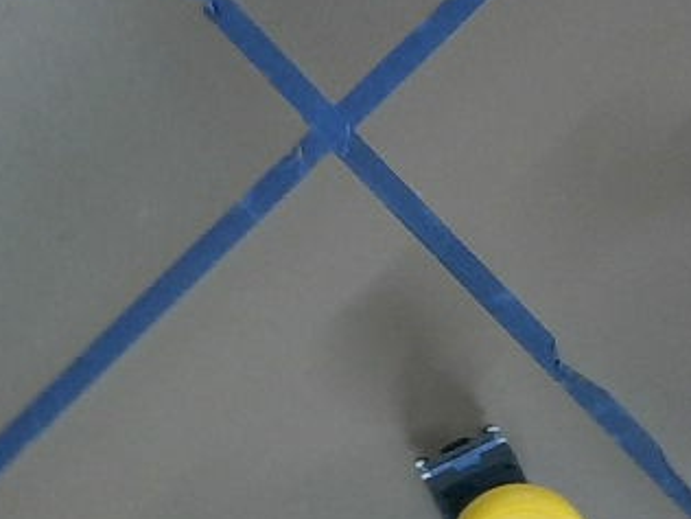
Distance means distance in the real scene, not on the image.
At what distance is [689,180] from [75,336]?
0.21 metres

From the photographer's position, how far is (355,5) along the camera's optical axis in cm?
34.3

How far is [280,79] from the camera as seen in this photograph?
1.125 ft

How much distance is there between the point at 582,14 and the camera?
0.35 metres

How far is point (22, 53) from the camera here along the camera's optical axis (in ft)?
1.11

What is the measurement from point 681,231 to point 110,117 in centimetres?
19.7

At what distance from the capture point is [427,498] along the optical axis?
1.150 ft

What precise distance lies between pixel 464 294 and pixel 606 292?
4.8 cm

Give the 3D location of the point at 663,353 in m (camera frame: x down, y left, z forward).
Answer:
(0.032, -0.108, 0.351)

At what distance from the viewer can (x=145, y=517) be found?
34.7cm

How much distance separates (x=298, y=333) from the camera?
0.35m

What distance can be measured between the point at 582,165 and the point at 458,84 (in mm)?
50

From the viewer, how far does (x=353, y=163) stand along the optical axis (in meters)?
0.34

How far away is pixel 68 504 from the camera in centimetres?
34.6

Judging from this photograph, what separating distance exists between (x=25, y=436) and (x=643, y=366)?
21.3 centimetres

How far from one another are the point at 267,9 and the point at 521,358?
0.479 feet

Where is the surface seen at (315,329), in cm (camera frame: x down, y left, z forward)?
(2.4, 1.0, 34.7)

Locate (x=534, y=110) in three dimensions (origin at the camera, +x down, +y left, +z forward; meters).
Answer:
(-0.050, -0.064, 0.347)
